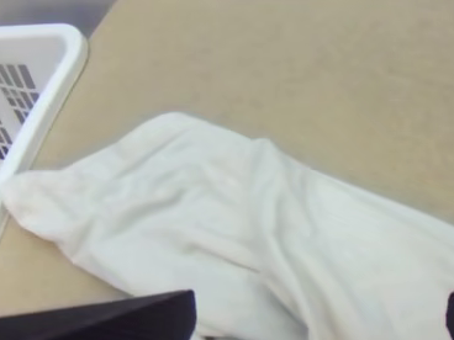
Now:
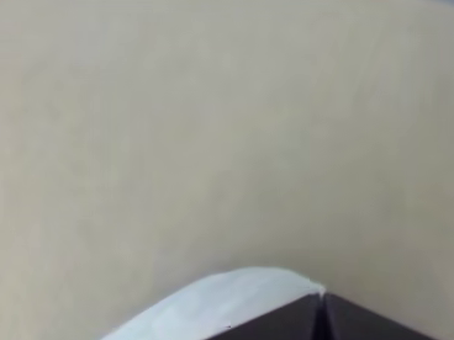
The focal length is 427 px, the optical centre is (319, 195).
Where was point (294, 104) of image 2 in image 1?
[337, 26]
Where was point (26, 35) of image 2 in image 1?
out of view
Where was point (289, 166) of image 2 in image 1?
[335, 51]
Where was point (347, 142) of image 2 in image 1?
[368, 42]
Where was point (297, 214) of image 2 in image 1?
[340, 70]
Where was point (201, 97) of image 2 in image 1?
[282, 23]
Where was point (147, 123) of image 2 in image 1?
[250, 33]
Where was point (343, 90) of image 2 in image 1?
[365, 22]
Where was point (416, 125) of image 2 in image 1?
[410, 37]
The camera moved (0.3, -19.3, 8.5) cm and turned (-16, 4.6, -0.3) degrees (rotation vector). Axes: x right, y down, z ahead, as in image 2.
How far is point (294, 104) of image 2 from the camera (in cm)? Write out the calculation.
Same point in image 1: (337, 26)
Lens distortion: too large to triangulate
Depth: about 21.4 cm
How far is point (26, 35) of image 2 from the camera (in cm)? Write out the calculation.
Same point in image 1: out of view, so can't triangulate
Depth: about 20.8 cm
